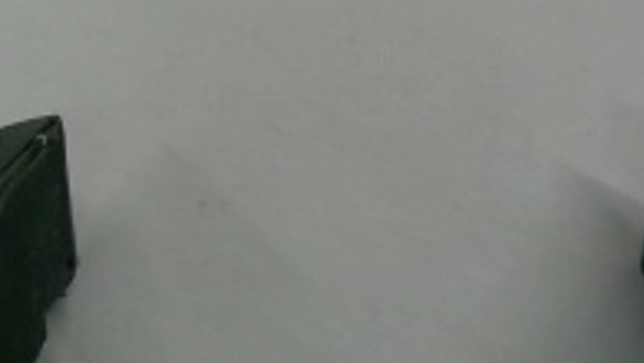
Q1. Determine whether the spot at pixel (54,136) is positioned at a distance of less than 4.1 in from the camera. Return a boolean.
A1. True

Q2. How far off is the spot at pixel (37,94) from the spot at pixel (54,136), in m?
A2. Best guess: 0.035 m.

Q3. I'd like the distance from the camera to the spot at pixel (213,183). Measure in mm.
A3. 108 mm, roughly.

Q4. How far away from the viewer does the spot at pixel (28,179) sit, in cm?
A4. Looks like 7.5 cm.

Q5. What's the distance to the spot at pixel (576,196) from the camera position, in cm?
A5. Around 10.8 cm.

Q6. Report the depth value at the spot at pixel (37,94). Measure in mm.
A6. About 113 mm from the camera.

